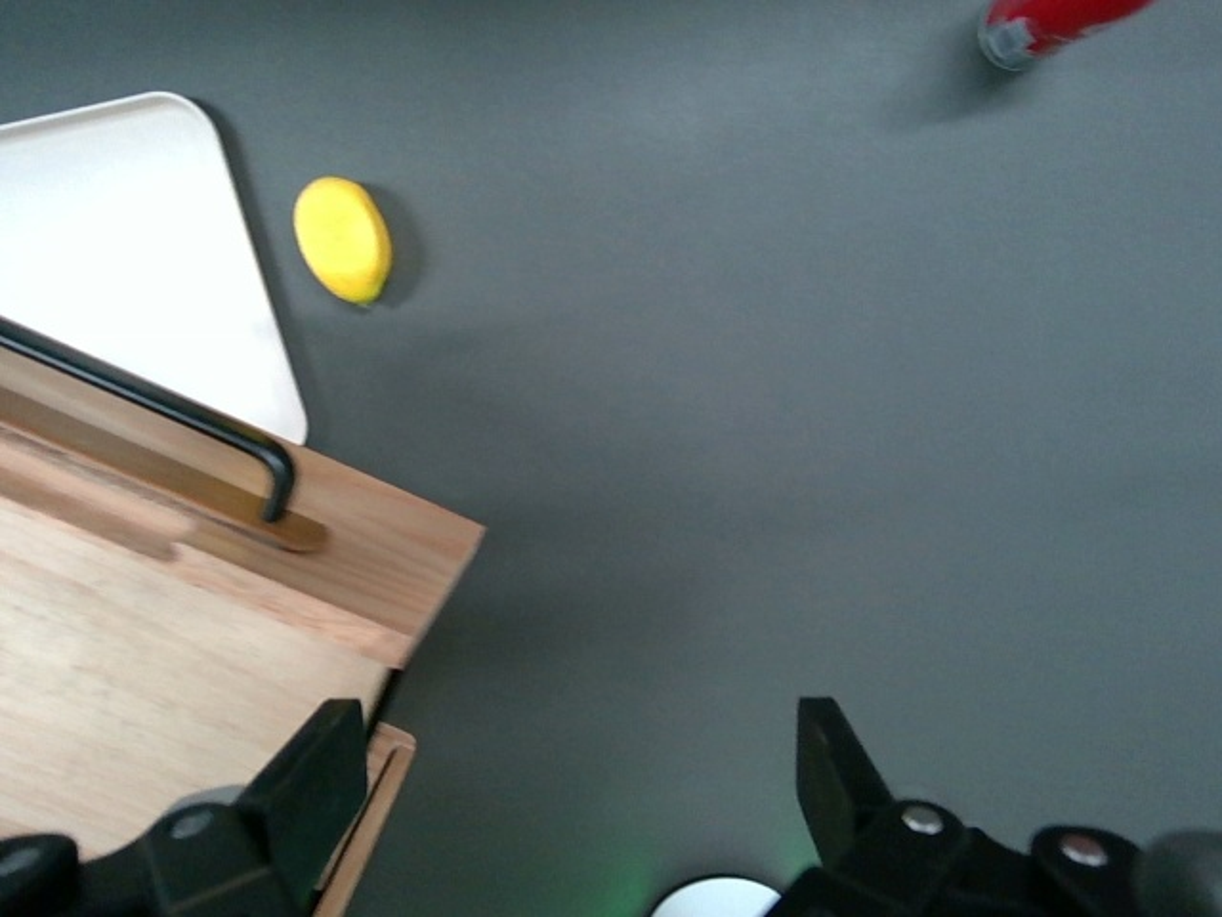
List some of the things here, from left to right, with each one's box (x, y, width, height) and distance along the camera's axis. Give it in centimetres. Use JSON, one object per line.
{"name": "white tray", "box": [0, 92, 307, 351], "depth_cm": 52.6}
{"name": "wooden box", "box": [0, 350, 481, 506], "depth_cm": 38.2}
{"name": "yellow lemon", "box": [294, 176, 97, 130], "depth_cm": 49.0}

